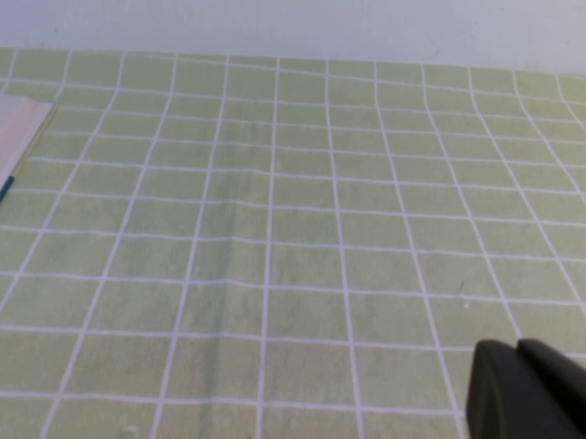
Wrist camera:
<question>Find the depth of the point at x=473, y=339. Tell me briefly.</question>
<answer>31.8 centimeters.</answer>
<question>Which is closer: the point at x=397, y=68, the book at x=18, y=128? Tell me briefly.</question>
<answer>Looks like the book at x=18, y=128.</answer>
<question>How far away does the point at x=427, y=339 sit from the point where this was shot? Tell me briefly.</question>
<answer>I'd say 31.5 centimeters.</answer>
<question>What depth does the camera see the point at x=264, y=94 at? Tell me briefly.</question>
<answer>About 52.6 centimeters from the camera.</answer>
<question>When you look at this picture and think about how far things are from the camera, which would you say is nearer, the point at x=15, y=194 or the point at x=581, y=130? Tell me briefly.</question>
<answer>The point at x=15, y=194, it seems.</answer>
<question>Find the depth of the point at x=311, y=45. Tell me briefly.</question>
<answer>Somewhere near 56.8 centimeters.</answer>
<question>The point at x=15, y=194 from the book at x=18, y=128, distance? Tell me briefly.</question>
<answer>Around 8.5 centimeters.</answer>
